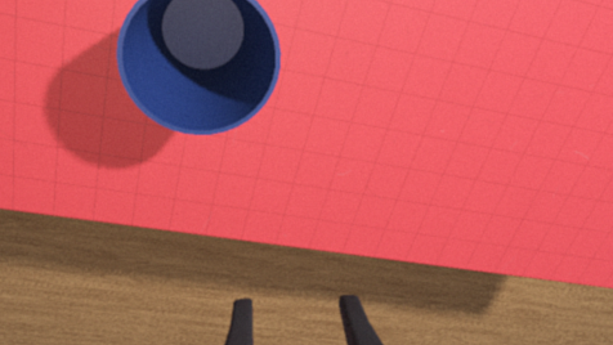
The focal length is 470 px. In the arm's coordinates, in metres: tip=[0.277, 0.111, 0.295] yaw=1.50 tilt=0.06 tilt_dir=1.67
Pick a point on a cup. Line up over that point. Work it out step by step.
Cup: at (198, 55)
Going straight down, the gripper lands at: (244, 60)
Gap right in the picture ≈ -0.032 m
Gap up in the picture ≈ -0.001 m
Picture right, in the arm's axes = (cos(yaw), sin(yaw)) = (cos(1.50), sin(1.50)) = (0.071, 0.997)
Picture up, in the arm's axes = (-sin(yaw), cos(yaw)) = (-0.997, 0.071)
Move = gap right · picture right + gap up · picture up = -0.032 · (0.071, 0.997) + (-0.001) · (-0.997, 0.071) = (-0.001, -0.032) m
Goal = tip + move = (0.277, 0.111) + (-0.001, -0.032) = (0.276, 0.079) m
Length of the move = √((-0.001)² + (-0.032)²) = 0.032 m
Already lined up (within 0.02 m)? 0.032 ≥ 0.02, so no
